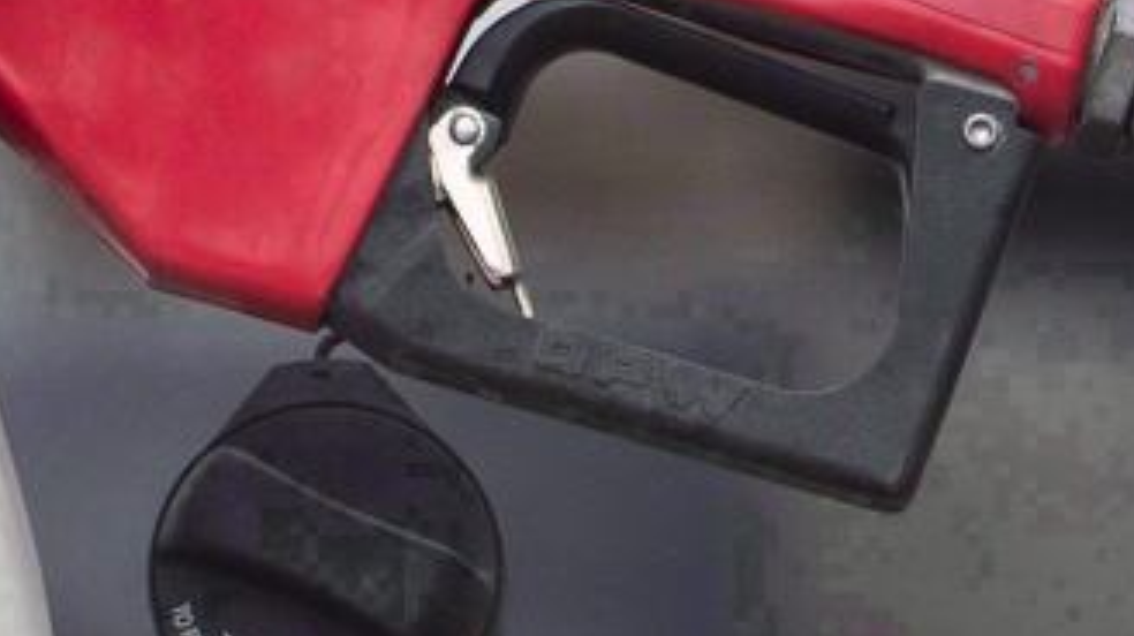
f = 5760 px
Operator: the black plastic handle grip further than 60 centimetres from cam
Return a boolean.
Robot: True
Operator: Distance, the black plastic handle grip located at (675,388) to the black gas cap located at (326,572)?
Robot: ~8 centimetres
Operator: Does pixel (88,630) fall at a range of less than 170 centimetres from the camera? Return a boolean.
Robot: True
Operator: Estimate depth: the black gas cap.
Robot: ~118 centimetres
